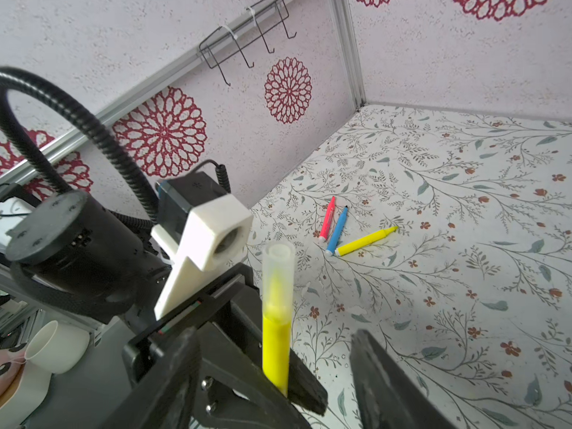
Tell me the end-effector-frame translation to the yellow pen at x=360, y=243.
16.5 cm right / 18.7 cm down / 32.2 cm forward
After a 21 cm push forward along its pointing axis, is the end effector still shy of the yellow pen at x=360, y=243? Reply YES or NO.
YES
